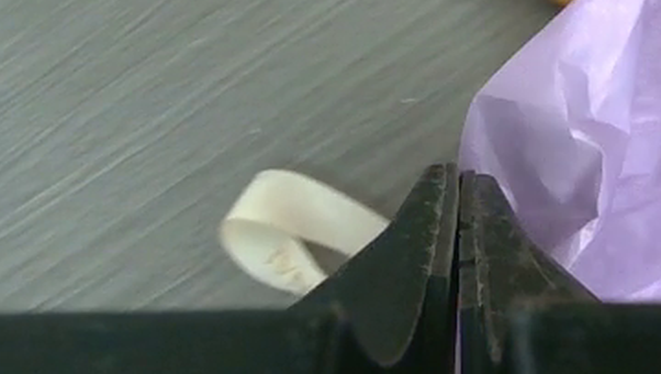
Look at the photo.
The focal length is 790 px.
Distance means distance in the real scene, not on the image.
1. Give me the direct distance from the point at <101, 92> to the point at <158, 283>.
approximately 9.2 centimetres
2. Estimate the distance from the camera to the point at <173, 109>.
approximately 37.5 centimetres
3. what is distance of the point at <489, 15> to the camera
approximately 34.3 centimetres
